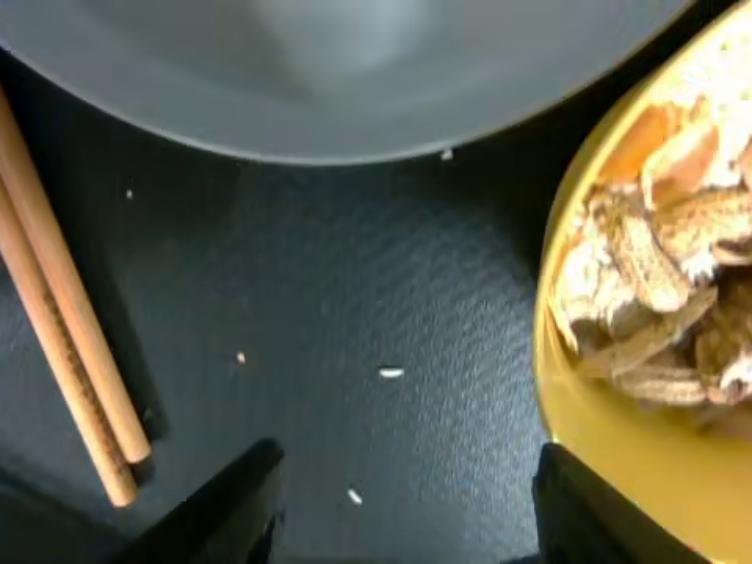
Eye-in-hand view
gripper cam: up or down to line up with the round tray at (379,282)?
up

Give the depth of the chopsticks at (27,268) relative to the camera.
5.3 inches

gripper has to go right for the chopsticks at (27,268)?
no

The gripper needs to line up with the round tray at (379,282); what side-to-side move does that take?
left by 0.3 inches

